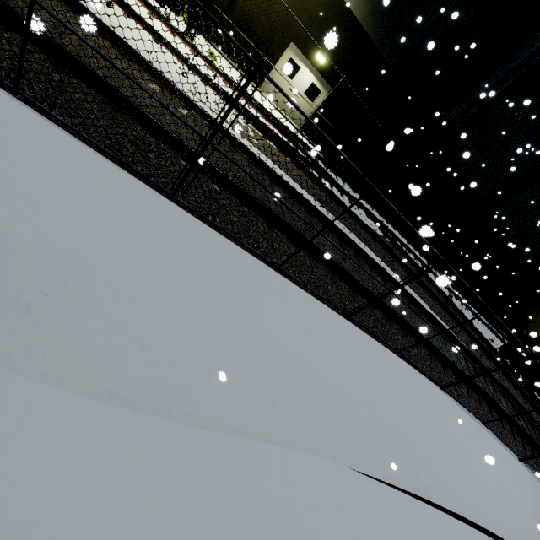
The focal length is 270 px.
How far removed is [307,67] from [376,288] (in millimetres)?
12304

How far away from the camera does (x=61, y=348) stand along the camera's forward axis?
221 cm

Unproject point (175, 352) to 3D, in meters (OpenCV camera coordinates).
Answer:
(-0.96, 0.84, 2.76)

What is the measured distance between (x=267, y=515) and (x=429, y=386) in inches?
235

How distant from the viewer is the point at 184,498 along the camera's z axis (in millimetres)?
1946

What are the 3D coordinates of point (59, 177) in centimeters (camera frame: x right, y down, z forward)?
(-231, -101, 296)

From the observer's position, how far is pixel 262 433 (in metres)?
3.07

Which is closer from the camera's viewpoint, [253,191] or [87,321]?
[87,321]

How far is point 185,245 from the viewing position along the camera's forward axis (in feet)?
12.1

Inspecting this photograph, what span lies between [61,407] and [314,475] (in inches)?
94.8

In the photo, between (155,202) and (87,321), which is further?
(155,202)

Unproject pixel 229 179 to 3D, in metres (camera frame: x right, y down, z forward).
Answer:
(-0.74, -1.67, 4.96)

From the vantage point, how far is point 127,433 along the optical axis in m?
1.95

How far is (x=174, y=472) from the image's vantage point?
6.53ft

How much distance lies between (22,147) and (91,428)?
2.95 metres

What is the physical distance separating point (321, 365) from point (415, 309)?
6.80 m

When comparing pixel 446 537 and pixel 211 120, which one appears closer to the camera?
pixel 446 537

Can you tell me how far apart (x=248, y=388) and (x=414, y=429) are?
3.78m

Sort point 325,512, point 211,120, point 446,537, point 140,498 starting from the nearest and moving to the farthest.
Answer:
point 140,498 < point 325,512 < point 446,537 < point 211,120

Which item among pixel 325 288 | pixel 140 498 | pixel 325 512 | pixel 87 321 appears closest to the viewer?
pixel 140 498

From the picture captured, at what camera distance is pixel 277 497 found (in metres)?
2.39

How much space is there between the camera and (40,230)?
2.50 metres

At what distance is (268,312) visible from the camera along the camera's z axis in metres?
4.07
